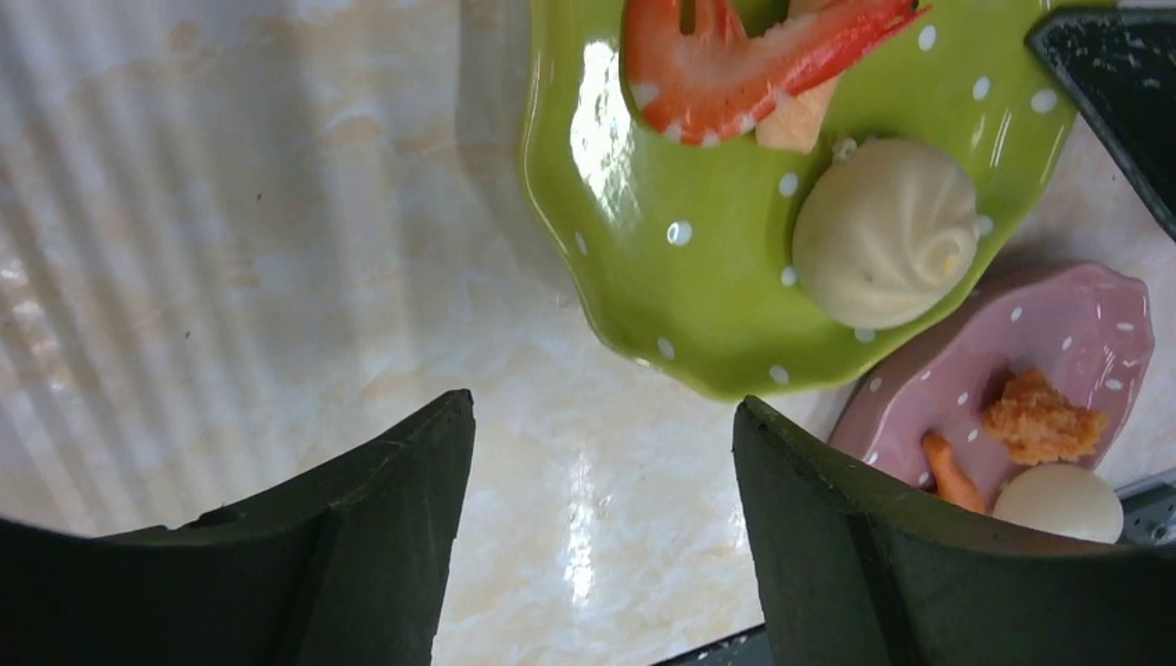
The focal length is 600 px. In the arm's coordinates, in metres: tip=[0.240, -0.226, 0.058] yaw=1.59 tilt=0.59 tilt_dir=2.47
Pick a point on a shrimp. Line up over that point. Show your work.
Shrimp: at (712, 77)
Going straight down, the gripper lands at: (541, 340)
Offset right in the picture ~ 0.038 m
Offset up in the picture ~ 0.076 m
Picture right, in the arm's axes = (cos(yaw), sin(yaw)) = (cos(1.59), sin(1.59)) = (-0.019, 1.000)
Picture up, in the arm's axes = (-sin(yaw), cos(yaw)) = (-1.000, -0.019)
Move = offset right * picture right + offset up * picture up = 0.038 * (-0.019, 1.000) + 0.076 * (-1.000, -0.019) = (-0.077, 0.037) m
New position = tip + move = (0.240, -0.226) + (-0.077, 0.037) = (0.163, -0.189) m
Distance to move = sqrt((-0.077)**2 + 0.037**2) = 0.085 m
Lined up before moving (within 0.02 m)? 0.085 >= 0.02, so no
